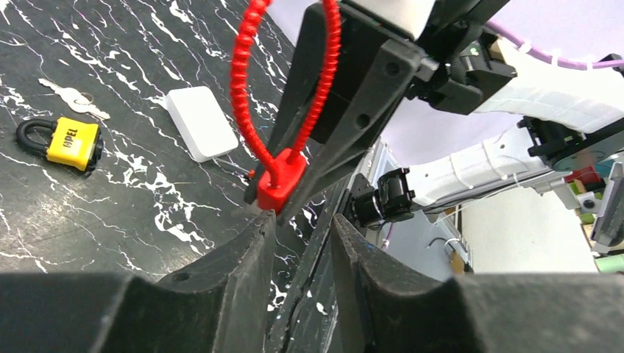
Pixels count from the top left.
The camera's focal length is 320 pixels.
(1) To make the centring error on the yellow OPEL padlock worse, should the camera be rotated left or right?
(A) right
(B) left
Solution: (A)
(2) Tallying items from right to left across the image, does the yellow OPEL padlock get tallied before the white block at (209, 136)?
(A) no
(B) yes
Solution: (A)
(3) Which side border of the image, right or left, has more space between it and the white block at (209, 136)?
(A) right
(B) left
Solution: (A)
